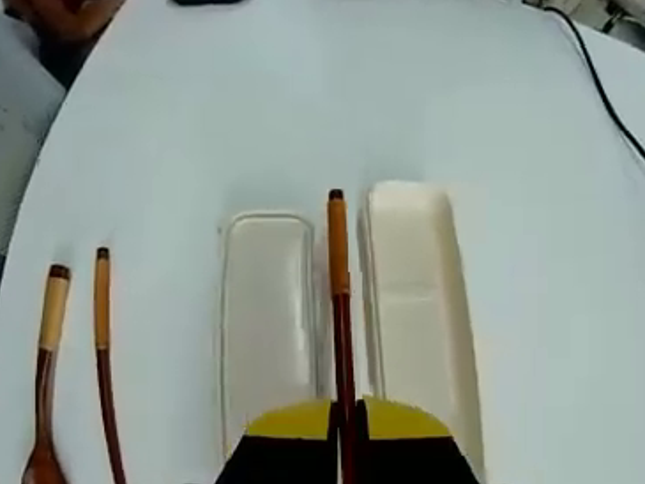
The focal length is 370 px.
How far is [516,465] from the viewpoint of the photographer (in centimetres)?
17.1

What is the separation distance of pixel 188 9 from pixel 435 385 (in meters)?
0.405

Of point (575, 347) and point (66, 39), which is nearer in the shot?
point (575, 347)

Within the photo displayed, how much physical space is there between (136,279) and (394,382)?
159 millimetres

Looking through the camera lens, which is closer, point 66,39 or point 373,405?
point 373,405

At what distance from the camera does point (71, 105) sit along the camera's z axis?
26.0cm

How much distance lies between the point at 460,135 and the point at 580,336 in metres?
0.175

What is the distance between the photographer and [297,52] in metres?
0.295

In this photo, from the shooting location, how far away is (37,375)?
6.49 inches

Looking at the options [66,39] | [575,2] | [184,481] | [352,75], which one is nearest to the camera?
[184,481]

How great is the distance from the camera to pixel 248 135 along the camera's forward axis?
0.828ft

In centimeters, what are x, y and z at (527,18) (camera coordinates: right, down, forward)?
(26.7, -29.4, 37.3)

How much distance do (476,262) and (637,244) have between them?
0.177m

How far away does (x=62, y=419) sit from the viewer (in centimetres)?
16.4

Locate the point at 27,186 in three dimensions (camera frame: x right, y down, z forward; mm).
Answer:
(-235, -43, 227)

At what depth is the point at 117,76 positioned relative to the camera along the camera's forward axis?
0.903 feet

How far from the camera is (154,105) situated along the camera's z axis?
26.1 centimetres
